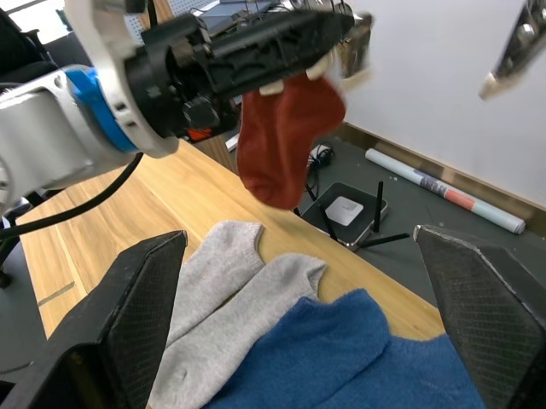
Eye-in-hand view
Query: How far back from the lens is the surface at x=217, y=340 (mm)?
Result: roughly 304 mm
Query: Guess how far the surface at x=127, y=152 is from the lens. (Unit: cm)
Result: roughly 20.4 cm
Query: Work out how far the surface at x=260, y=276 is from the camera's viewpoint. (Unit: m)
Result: roughly 0.350 m
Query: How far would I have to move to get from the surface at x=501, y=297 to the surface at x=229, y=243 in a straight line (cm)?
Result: roughly 35.2 cm
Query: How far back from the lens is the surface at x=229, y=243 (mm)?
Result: roughly 403 mm
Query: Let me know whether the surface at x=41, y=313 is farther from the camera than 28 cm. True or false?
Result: true
